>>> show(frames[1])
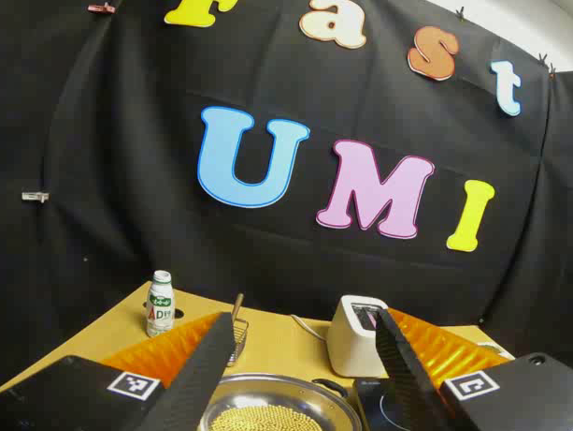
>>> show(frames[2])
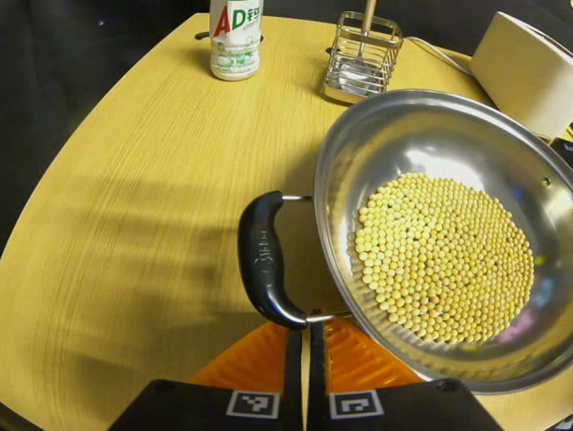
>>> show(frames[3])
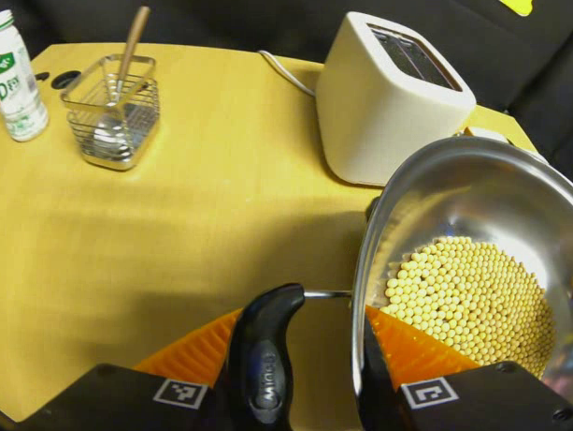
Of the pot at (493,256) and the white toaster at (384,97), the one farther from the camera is the white toaster.
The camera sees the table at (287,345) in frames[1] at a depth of 75.0 cm.
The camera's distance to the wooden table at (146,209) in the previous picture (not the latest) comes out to 22.9 cm.
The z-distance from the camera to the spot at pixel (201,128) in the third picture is 37.9 cm.
